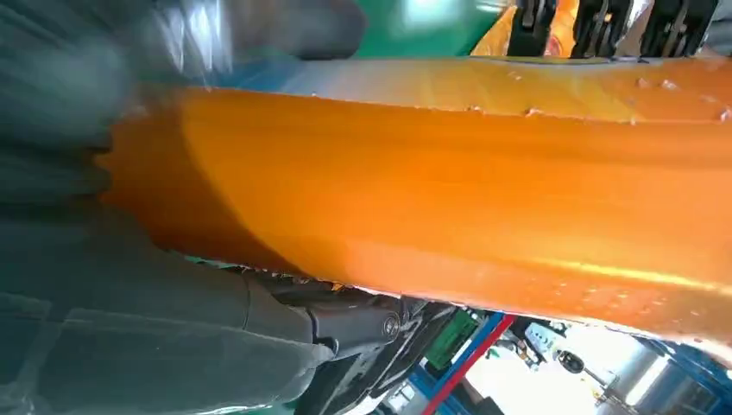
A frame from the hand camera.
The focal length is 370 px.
Say the depth of point x=405, y=20. (in cm) A rough figure will do.
32 cm
If I'm looking through this camera, how far away is point x=442, y=18 (cm)? A rough figure will do.
36 cm
In three-dimensional space, how far apart are point x=405, y=20 and point x=495, y=45 (cm)? A rough figure will do.
17 cm
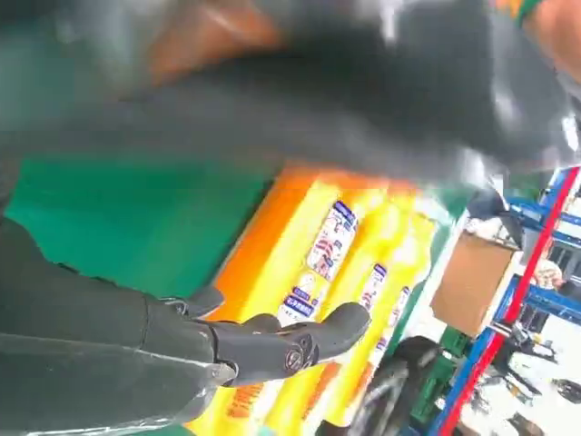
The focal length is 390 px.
Say the depth of point x=440, y=216. (in cm) A rough figure will do.
76 cm
If I'm looking through this camera, how far away is point x=408, y=215 (cm)? A rough figure will do.
42 cm
In three-dimensional space, how far apart are point x=408, y=215 and point x=440, y=216 (cm)? A rough figure will do.
38 cm
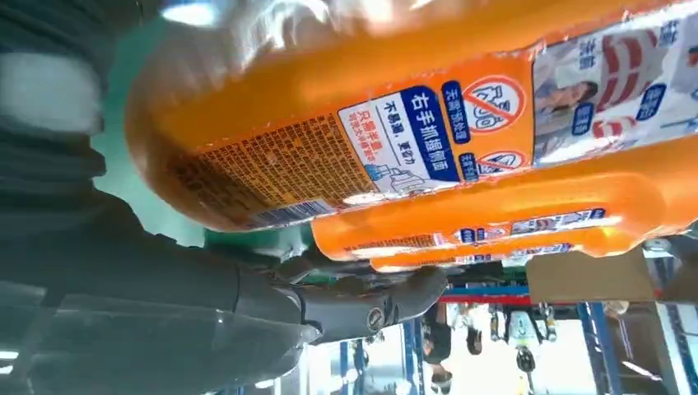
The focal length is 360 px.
Say the depth of point x=525, y=310. (in cm) A rough figure will do.
455 cm
If I'm looking through this camera, how far away is point x=584, y=213 (cm)? A rough figure will do.
22 cm
In three-dimensional space, how far apart are point x=653, y=155 and point x=621, y=188 (cm)? A rough figure will do.
2 cm
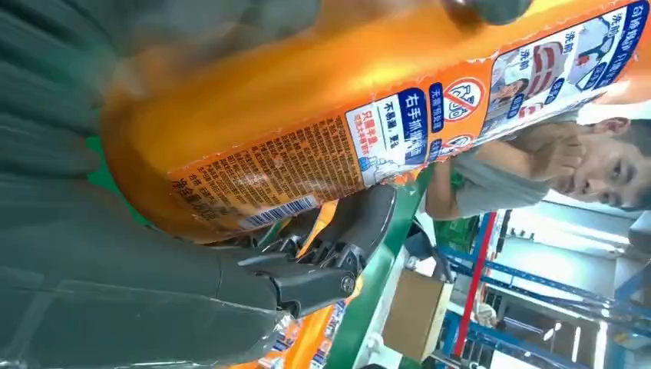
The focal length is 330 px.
Say the depth of point x=468, y=179. (in cm) A rough figure will do.
101 cm
If I'm looking through this camera, how far away is point x=464, y=201 (cm)? A rough figure will do.
104 cm
In three-dimensional space, how far apart are point x=468, y=179 and point x=403, y=198 (cm)? A rough figure will do.
30 cm
